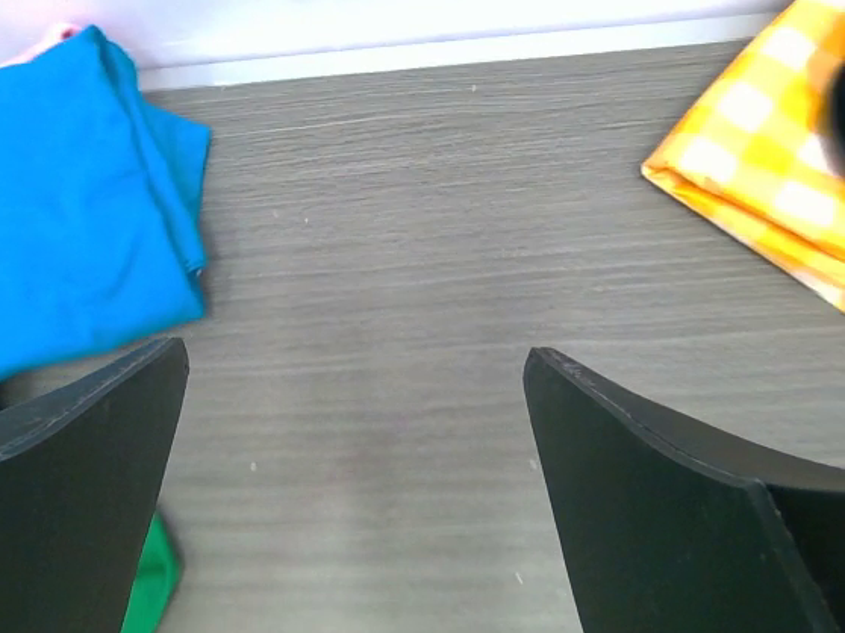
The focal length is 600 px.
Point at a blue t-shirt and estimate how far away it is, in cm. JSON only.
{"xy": [28, 214], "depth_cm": 34.6}
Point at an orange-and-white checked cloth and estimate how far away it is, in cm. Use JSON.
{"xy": [770, 156], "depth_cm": 33.5}
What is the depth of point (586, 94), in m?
0.390
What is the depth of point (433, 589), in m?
0.303
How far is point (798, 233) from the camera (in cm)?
31.4
